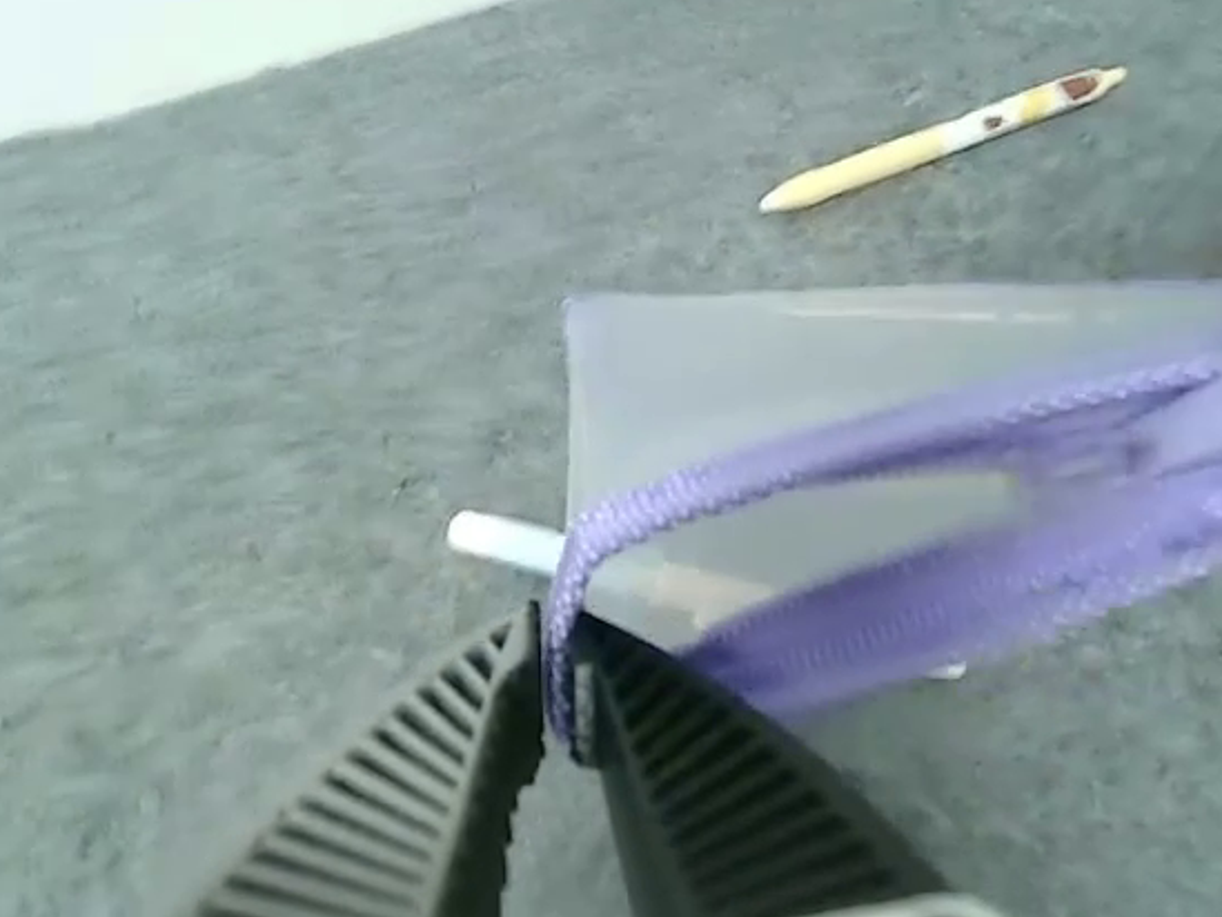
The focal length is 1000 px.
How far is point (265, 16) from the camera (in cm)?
40.5
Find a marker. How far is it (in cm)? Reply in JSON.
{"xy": [1051, 99], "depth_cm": 35.9}
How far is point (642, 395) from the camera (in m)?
0.294
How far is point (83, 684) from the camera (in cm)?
27.7
